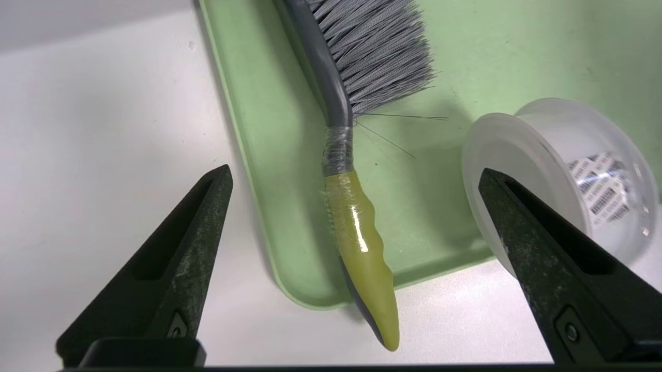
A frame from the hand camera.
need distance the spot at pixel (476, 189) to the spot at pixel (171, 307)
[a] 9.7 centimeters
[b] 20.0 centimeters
[b]

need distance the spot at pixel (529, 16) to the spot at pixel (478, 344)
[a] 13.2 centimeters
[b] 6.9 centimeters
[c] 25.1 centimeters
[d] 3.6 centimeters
[c]

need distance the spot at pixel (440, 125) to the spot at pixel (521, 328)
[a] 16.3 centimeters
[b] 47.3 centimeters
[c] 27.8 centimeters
[a]

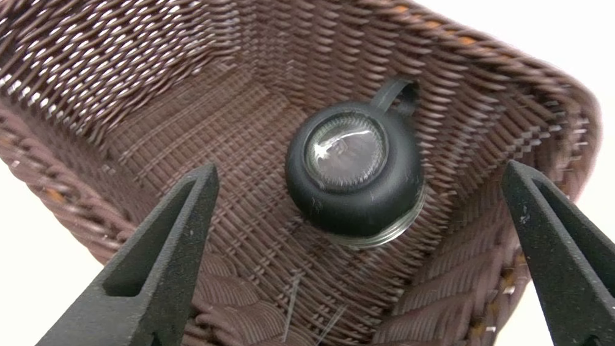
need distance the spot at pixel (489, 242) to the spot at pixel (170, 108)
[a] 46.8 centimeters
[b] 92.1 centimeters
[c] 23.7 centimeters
[c]

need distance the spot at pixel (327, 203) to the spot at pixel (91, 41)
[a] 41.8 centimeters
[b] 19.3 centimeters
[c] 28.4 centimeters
[b]

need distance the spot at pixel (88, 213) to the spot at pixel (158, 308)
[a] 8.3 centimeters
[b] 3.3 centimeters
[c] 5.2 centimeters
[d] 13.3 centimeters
[a]

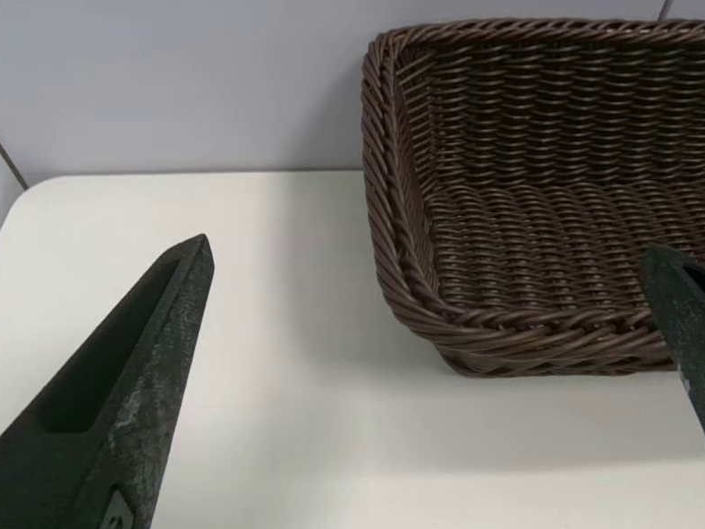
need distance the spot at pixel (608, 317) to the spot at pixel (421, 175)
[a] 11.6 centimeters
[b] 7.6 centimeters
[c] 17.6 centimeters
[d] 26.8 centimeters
[c]

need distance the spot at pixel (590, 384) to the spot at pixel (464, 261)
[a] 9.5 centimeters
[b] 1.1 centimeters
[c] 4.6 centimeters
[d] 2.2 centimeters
[a]

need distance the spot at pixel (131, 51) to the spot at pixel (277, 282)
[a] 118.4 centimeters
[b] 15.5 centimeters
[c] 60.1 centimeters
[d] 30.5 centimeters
[b]

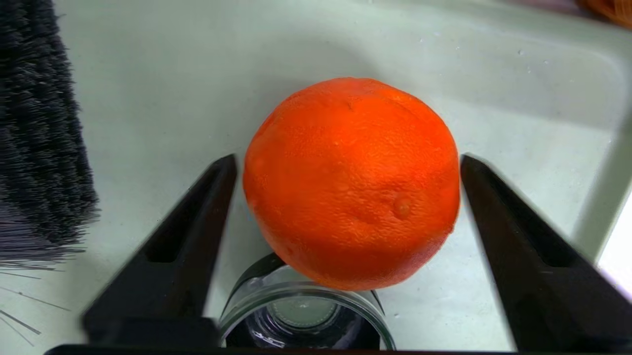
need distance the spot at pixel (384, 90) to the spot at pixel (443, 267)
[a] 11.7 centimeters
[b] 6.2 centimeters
[a]

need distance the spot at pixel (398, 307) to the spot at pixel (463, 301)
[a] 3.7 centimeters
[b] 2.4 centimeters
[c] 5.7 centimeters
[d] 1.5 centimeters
[a]

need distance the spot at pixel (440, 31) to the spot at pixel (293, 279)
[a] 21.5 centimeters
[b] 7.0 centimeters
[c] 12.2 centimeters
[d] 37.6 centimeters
[c]

